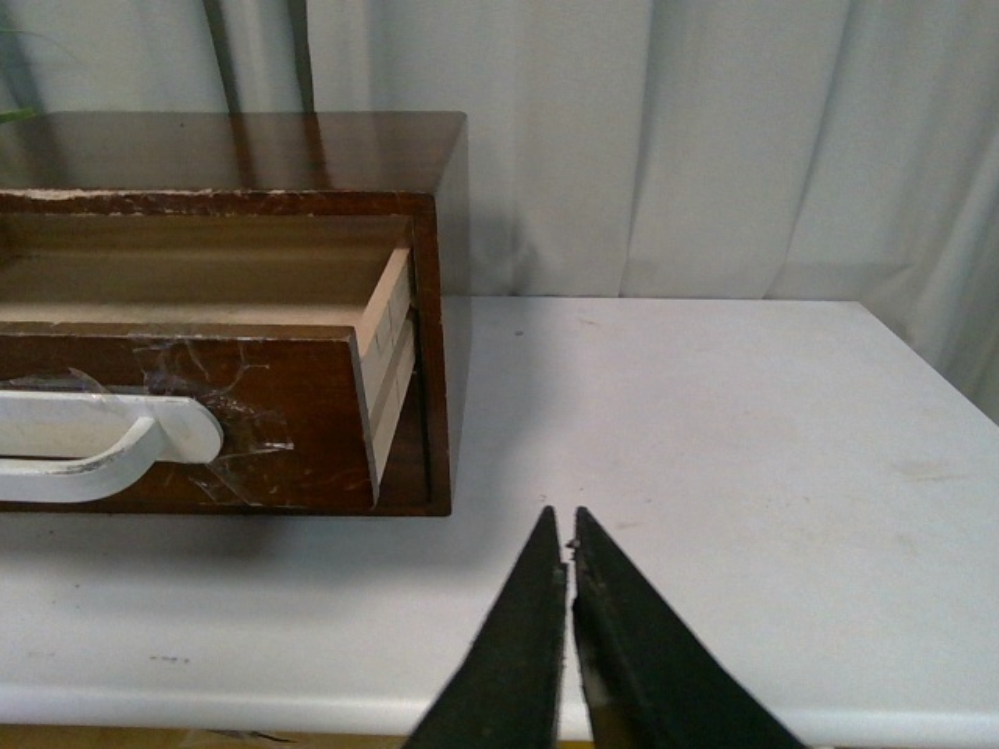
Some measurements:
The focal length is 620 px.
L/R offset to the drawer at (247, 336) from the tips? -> Left 0.091m
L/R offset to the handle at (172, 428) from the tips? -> Left 0.124m
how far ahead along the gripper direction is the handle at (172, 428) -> 0.105m
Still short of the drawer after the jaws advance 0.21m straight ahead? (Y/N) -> N
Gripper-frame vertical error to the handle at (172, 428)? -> Down 0.054m
